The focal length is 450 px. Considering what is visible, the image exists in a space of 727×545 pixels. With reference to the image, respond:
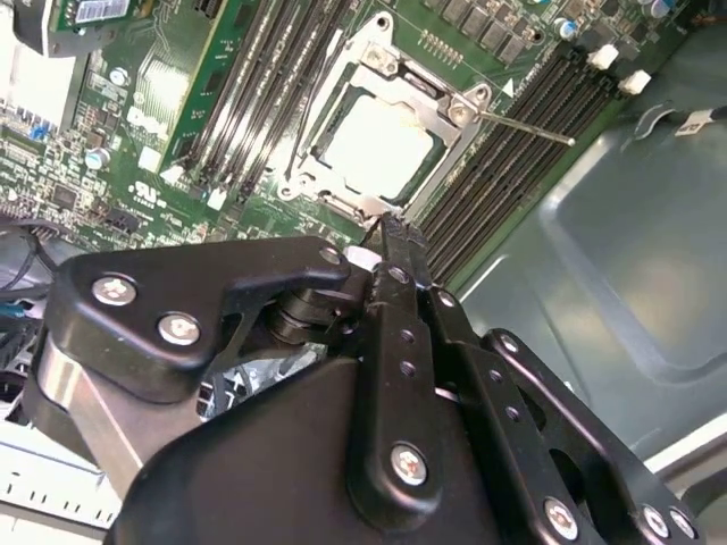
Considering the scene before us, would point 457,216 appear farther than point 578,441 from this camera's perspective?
Yes

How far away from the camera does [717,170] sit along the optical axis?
162 mm

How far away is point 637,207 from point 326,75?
14.8 centimetres

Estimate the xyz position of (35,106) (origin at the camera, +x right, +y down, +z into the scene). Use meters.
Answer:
(-0.153, -0.077, 0.209)

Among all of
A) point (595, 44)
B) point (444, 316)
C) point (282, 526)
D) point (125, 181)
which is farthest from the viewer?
point (125, 181)

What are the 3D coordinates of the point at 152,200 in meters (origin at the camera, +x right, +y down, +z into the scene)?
(-0.113, -0.038, 0.244)

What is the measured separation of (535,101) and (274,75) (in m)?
0.123

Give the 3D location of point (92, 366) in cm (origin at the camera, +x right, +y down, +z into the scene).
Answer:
(-4.0, 1.4, 6.6)

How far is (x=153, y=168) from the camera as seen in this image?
0.234 m

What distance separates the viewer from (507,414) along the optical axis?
82 millimetres

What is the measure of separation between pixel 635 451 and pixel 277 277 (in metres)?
0.122

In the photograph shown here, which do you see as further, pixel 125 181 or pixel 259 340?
pixel 125 181

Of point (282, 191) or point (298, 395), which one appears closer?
point (298, 395)

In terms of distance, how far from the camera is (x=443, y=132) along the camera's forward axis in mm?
216

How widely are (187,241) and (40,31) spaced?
13.4 cm

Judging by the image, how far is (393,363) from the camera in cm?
8.2

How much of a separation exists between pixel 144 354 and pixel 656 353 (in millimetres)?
158

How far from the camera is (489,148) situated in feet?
0.739

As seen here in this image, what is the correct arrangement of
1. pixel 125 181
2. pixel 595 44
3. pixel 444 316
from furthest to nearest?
1. pixel 125 181
2. pixel 595 44
3. pixel 444 316

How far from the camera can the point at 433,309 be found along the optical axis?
0.387 feet

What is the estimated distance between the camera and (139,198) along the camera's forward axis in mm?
243

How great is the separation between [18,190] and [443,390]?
259mm

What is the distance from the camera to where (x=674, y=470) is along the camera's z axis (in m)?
0.127
